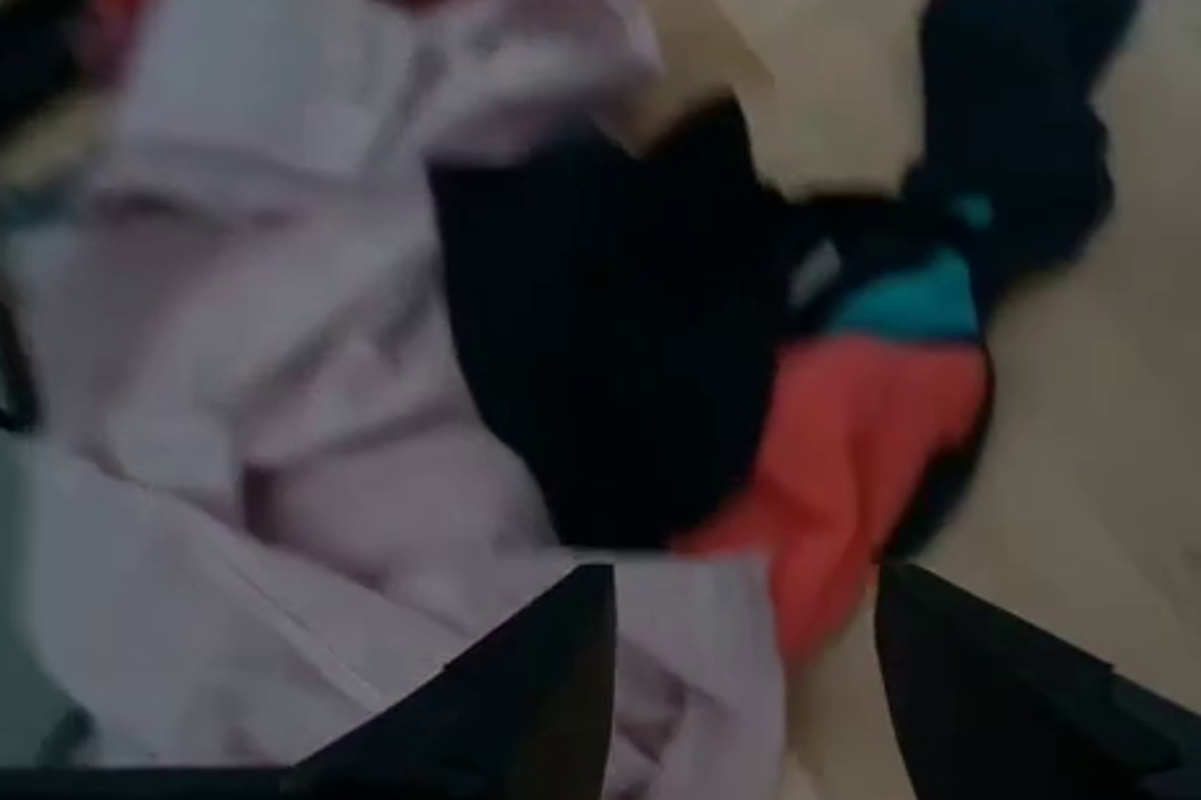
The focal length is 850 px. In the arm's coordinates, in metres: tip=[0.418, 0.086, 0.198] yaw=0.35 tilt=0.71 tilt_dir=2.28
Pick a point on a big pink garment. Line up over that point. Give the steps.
Big pink garment: pixel (268, 372)
Where the gripper would land: (867, 666)
Error right in the picture ≈ -0.174 m
Error up in the picture ≈ 0.089 m
Picture right, in the arm's axes = (cos(yaw), sin(yaw)) = (cos(0.35), sin(0.35)) = (0.939, 0.343)
Picture up, in the arm's axes = (-sin(yaw), cos(yaw)) = (-0.343, 0.939)
Move = error right × picture right + error up × picture up = -0.174 × (0.939, 0.343) + 0.089 × (-0.343, 0.939) = (-0.194, 0.024) m
New position = tip + move = (0.418, 0.086) + (-0.194, 0.024) = (0.224, 0.110) m
Length of the move = √((-0.194)² + 0.024²) = 0.195 m
Lined up already (within 0.02 m)? 0.195 ≥ 0.02, so no
